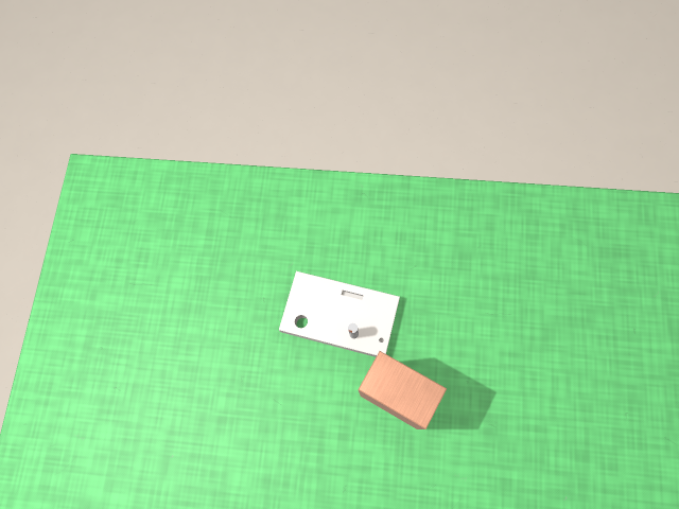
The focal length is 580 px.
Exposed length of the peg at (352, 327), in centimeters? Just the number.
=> 3.6
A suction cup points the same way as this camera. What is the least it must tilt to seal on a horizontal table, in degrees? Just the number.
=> 17
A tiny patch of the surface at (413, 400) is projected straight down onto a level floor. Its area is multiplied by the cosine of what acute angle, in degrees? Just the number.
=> 0
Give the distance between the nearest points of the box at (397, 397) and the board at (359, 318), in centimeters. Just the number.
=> 0.5
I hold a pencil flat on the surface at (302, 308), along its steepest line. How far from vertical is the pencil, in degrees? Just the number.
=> 90
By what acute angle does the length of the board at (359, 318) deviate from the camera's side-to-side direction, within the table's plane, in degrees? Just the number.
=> 15
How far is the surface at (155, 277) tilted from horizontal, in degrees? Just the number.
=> 0
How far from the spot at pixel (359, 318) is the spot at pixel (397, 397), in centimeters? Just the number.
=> 12.0
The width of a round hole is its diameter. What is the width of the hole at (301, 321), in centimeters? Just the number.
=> 1.3
